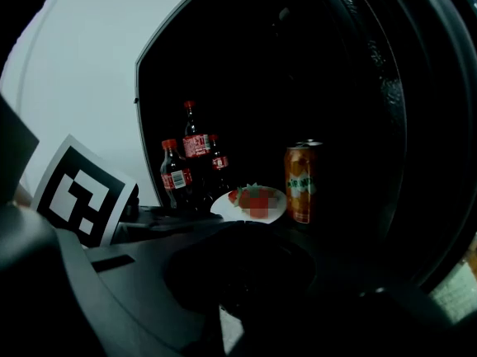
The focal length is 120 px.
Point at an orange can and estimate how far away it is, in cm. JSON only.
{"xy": [303, 157], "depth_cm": 14.5}
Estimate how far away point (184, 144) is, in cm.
25.6
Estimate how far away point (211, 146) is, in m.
0.31
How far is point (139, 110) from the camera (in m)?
0.20
